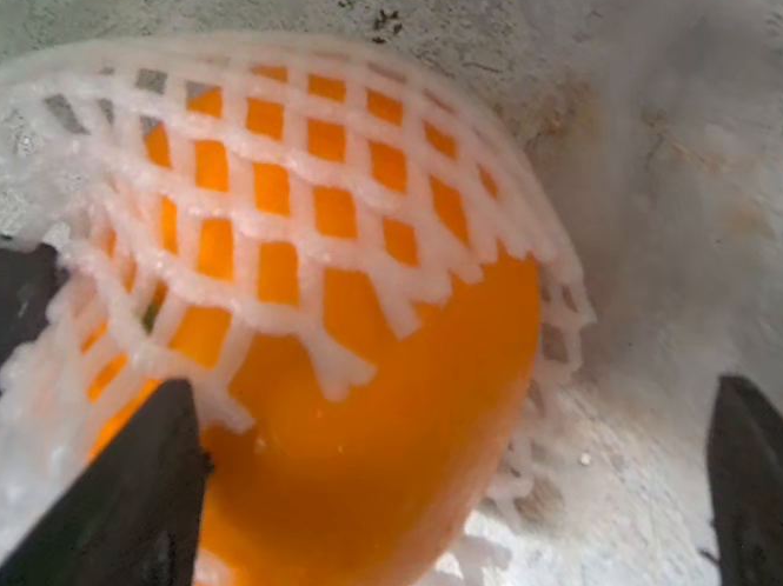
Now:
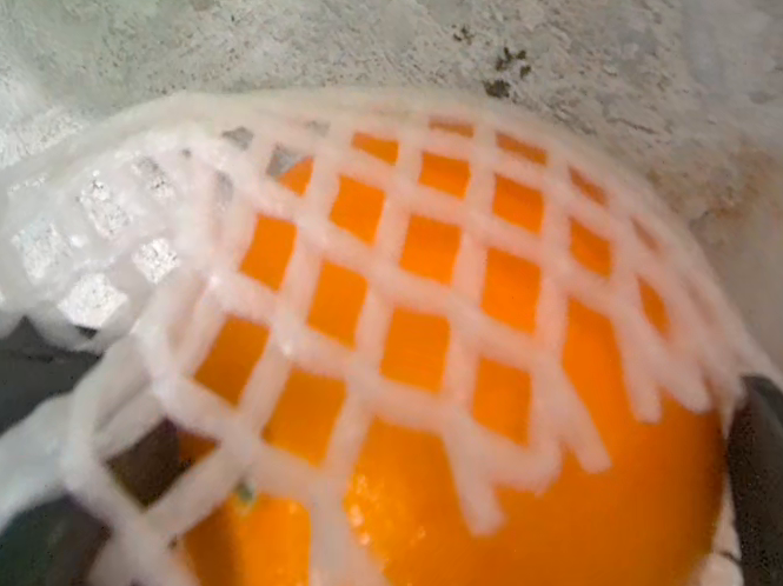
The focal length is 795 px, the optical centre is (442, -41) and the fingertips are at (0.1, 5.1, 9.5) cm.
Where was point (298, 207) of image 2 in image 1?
[218, 126]
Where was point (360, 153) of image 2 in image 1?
[258, 77]
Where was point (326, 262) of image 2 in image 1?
[253, 163]
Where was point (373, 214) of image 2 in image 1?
[278, 122]
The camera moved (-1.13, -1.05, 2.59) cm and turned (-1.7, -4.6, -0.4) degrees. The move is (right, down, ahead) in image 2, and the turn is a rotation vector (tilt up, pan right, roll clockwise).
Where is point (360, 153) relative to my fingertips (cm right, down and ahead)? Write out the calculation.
In image 1: (258, 77)
Lens distortion: small
With the camera's turn undone = (258, 77) rotated by (1.7, 4.6, 0.4) degrees = (324, 50)
Shift in y = 50 - 153 = -103 px
Pixels from centre = 50 - (-41) = 91 px
Depth = (focal length * move down - pixels from centre * move ahead) / shift = (795 * (-1.05) - 91 * 2.59) / (-103) = (-834.75 - 235.69) / (-103) = -1070.44 / (-103) = 10.4 cm
Right of the camera = (x - centre x) * depth / focal length = (360 - 442) * 10.4 / 795 = -1.1 cm
Down from the camera = (y - centre y) * depth / focal length = (153 - (-41)) * 10.4 / 795 = 2.5 cm
Offset = (right, down, depth) - fingertips = (-1.1, 2.5, 10.4) - (0.1, 5.1, 9.5) = (-1.2, -2.6, 0.9) cm
Between the fingers? no
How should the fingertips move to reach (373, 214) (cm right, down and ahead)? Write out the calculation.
In image 1: (278, 122)
Lens distortion: small
With the camera's turn undone = (278, 122) rotated by (1.7, 4.6, 0.4) degrees = (343, 95)
Shift in y = 95 - 214 = -119 px
Pixels from centre = 95 - (-41) = 136 px
Depth = (focal length * move down - pixels from centre * move ahead) / shift = (795 * (-1.05) - 136 * 2.59) / (-119) = (-834.75 - 352.24) / (-119) = -1186.99 / (-119) = 10.0 cm
Right of the camera ≈ -0.9 cm
Down from the camera ≈ 3.0 cm
Offset = (right, down, depth) - fingertips = (-0.9, 3.0, 10.0) - (0.1, 5.1, 9.5) = (-1.0, -2.1, 0.5) cm
Between the fingers? maybe
